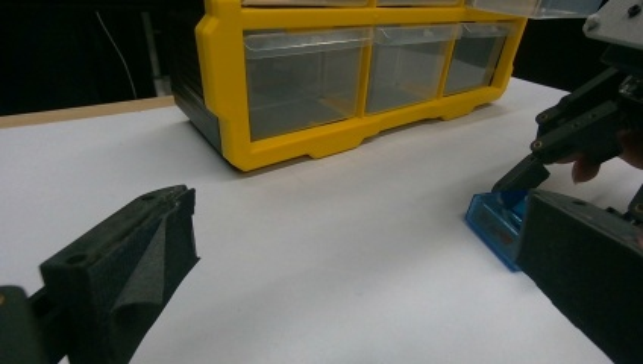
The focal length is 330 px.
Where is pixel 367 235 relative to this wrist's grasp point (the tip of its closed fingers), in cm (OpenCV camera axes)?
(2.0, 2.7, 10.1)

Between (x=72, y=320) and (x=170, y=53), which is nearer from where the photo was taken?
(x=72, y=320)

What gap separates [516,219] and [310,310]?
14.1cm

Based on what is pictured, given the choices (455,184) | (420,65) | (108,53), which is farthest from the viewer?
(108,53)

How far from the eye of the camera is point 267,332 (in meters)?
0.153

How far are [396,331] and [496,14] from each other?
0.364 meters

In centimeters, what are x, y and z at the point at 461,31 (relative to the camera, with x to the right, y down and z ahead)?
(14.3, -15.5, 33.5)

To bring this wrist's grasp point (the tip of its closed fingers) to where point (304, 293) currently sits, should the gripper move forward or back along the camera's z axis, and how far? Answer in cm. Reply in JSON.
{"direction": "forward", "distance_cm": 6.0}

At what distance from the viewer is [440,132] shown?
369 mm

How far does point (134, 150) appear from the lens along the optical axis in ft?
0.966

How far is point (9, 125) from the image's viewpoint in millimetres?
326

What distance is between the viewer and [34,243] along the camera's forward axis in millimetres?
192

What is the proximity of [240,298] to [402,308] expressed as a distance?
83 mm

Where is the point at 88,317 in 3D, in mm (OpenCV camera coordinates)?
(-41, 24, 58)

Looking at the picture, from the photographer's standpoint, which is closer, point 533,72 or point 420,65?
point 420,65

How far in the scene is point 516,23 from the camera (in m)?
0.393

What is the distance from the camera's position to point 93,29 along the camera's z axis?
1149mm

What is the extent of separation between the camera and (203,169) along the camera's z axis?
0.274 m

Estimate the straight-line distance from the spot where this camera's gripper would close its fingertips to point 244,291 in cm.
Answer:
9.1

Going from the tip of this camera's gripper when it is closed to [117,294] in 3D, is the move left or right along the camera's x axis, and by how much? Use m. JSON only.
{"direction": "left", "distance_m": 0.049}

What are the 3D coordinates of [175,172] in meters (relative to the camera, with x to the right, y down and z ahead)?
(-0.119, -0.008, 0.267)

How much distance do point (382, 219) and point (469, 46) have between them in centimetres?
26.4

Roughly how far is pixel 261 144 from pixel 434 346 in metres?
0.184

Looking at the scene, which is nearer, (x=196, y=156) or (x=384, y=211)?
(x=384, y=211)

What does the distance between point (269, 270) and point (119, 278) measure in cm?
12.6

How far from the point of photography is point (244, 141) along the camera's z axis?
247 millimetres

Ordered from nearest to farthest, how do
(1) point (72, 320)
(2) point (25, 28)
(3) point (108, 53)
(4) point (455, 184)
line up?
(1) point (72, 320), (4) point (455, 184), (2) point (25, 28), (3) point (108, 53)
